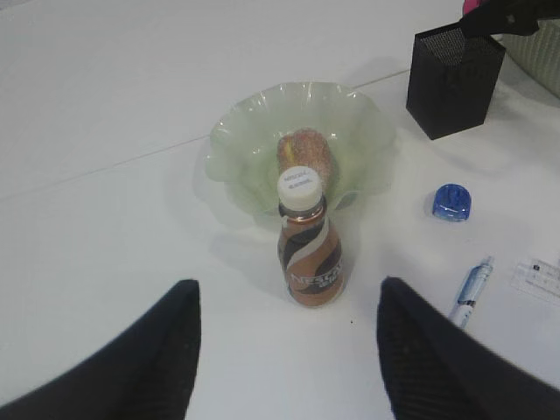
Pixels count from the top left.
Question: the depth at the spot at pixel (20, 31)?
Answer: Approx. 870 mm

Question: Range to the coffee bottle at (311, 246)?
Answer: Approx. 343 mm

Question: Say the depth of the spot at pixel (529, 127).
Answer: Approx. 526 mm

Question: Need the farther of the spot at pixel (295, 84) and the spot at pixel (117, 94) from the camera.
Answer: The spot at pixel (117, 94)

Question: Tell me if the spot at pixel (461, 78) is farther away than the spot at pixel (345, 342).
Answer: Yes

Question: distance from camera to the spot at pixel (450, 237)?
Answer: Approx. 448 mm

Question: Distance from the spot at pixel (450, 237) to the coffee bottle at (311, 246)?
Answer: Approx. 184 mm

